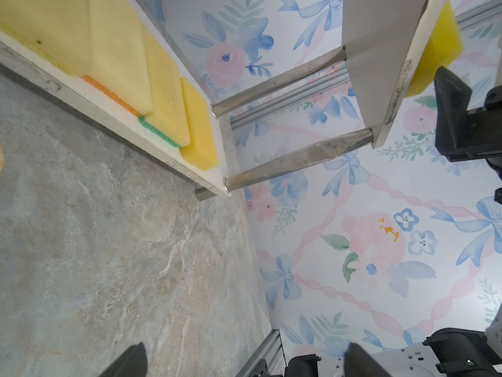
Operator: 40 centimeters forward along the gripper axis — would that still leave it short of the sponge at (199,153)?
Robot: No.
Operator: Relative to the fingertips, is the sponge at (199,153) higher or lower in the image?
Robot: The sponge at (199,153) is higher in the image.
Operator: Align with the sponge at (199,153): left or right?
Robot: Left, no doubt.
